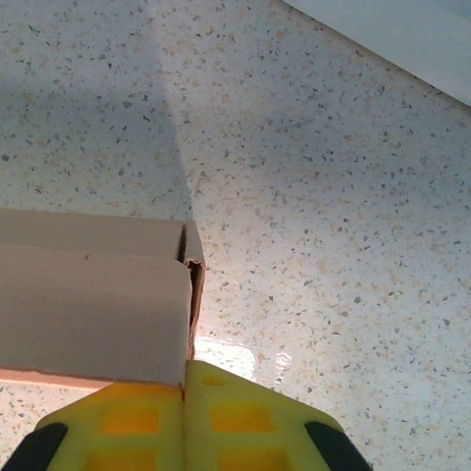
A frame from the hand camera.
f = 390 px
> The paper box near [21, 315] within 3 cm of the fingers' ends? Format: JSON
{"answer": false}
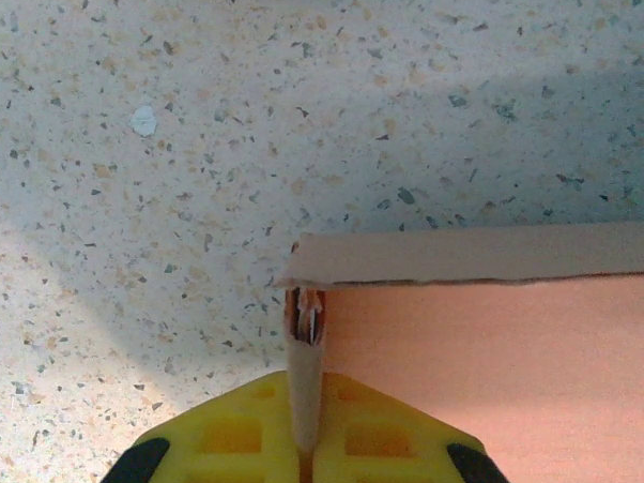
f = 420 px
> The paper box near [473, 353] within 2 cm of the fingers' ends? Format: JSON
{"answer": false}
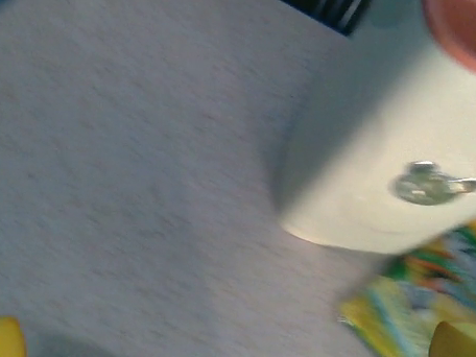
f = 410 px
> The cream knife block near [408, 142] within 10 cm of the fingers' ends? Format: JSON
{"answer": false}
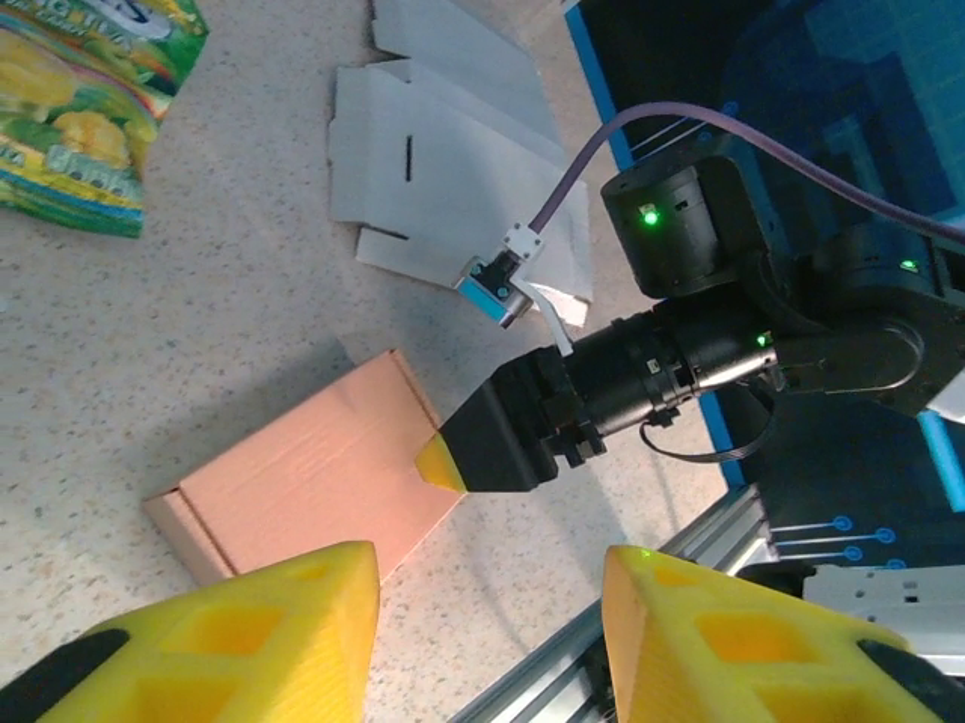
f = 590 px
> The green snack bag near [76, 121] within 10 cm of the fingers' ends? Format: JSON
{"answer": false}
